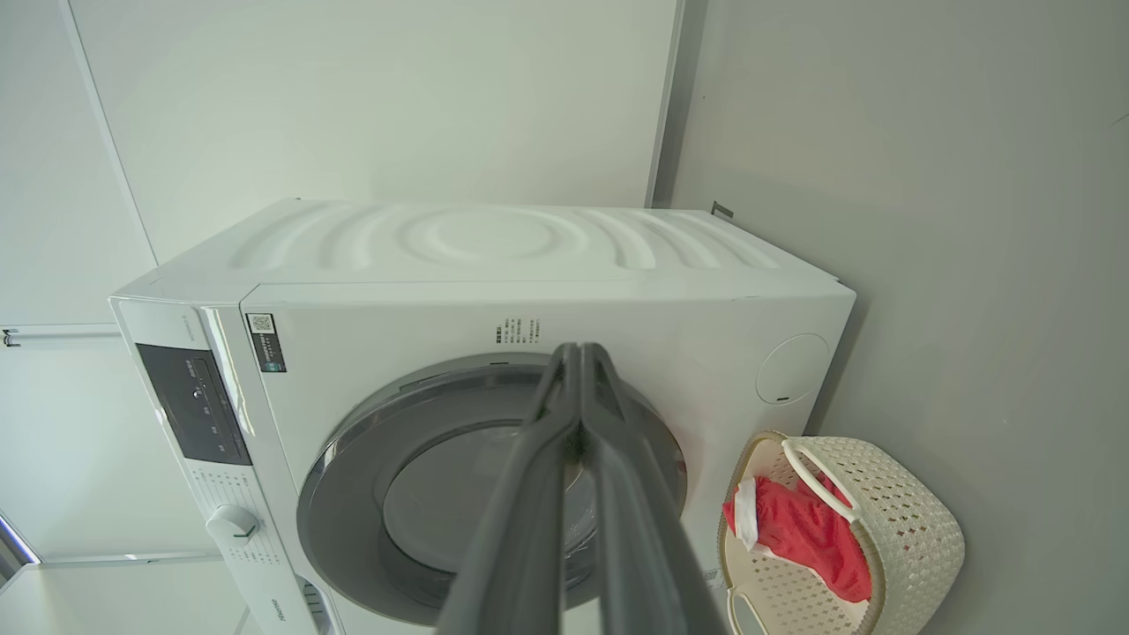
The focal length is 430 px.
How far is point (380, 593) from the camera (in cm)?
54.9
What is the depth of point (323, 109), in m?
0.85
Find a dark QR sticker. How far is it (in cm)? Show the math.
Location: (265, 342)
Opposite edges: (258, 313), (274, 372)
Apparent size = √((274 − 258)² + (372 − 313)²) = 61 px
True size ≈ 6.2 cm
Distance = focal length × true size / apparent size = 430 × 6.2 / 61 = 43.7 cm
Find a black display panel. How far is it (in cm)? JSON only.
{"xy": [191, 403], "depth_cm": 43.8}
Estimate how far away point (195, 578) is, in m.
1.28
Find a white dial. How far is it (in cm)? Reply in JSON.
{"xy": [231, 524], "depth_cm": 50.0}
